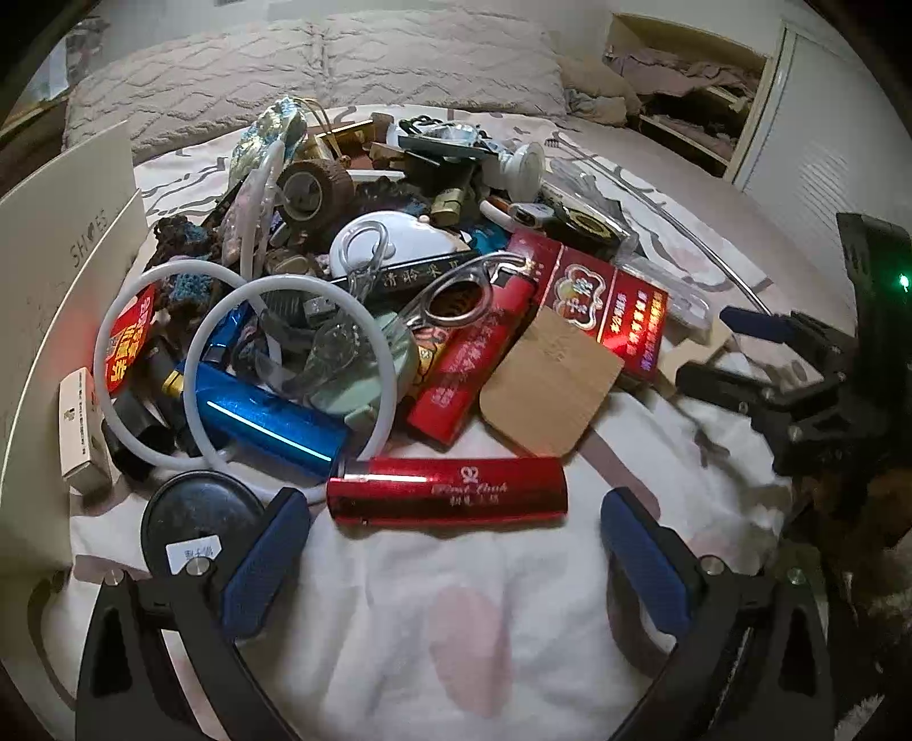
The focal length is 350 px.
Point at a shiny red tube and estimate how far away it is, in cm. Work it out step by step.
Pixel: (448, 497)
Endpoints: (447, 459), (447, 529)
Apparent size = 529 - 459 = 70 px
Actual size ≈ 2.3 cm
Depth = focal length × actual size / apparent size = 350 × 2.3 / 70 = 11.5 cm
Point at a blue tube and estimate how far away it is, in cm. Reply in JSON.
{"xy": [268, 422], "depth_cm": 11.5}
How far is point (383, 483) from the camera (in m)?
0.11
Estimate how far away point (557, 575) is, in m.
0.10
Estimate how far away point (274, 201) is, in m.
0.15
